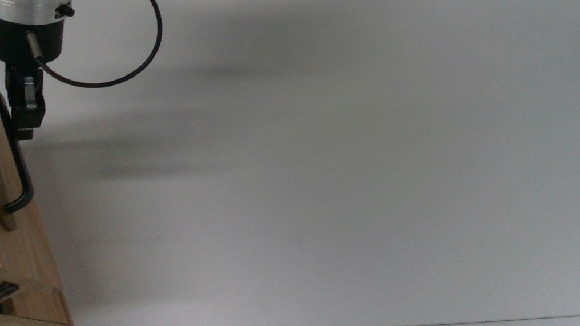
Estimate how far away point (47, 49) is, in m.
0.544
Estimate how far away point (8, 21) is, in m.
0.519
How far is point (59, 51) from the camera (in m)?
0.566
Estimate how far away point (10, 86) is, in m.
0.565
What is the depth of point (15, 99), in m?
0.579
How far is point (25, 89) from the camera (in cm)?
54.9
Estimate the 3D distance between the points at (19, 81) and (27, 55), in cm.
3.3
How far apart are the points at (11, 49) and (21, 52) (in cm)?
0.9
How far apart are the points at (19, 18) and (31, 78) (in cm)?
7.9
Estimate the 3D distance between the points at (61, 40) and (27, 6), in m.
0.073
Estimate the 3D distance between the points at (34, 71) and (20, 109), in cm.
4.3
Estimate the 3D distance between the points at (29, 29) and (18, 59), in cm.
3.4
